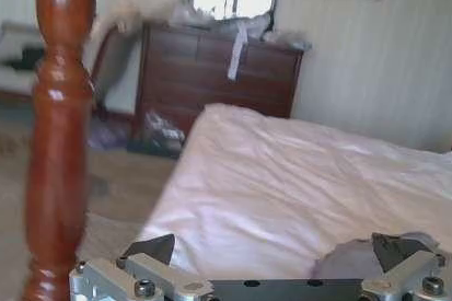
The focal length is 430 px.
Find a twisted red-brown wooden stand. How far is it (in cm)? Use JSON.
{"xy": [56, 195], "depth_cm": 65.9}
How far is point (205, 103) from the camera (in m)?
3.22
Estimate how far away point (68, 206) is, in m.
0.67
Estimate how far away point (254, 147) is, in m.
1.30
